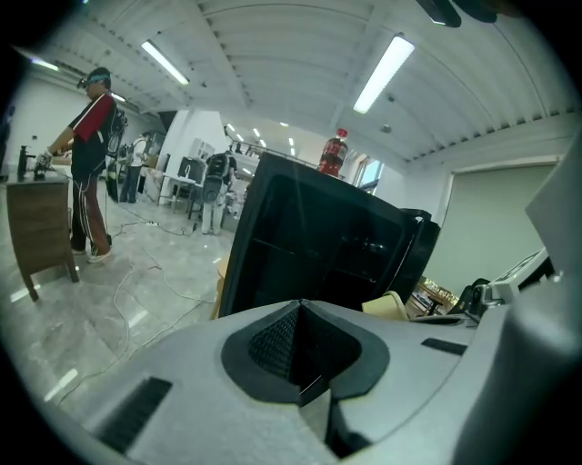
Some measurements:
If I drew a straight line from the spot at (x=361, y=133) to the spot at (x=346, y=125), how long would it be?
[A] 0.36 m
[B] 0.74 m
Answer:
A
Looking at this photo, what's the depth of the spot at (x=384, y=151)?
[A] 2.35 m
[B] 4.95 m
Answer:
A
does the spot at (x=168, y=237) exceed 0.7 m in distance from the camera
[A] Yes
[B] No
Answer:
A
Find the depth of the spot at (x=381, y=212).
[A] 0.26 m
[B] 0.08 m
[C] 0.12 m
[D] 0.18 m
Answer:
A
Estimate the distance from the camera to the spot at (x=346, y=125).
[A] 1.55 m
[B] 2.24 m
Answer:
B
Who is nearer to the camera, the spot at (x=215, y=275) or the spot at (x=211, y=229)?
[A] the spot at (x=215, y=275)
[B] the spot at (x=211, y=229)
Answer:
A
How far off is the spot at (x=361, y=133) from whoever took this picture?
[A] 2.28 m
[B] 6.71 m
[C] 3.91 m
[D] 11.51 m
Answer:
A
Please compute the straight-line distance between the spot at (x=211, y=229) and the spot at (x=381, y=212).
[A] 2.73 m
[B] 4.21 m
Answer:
A
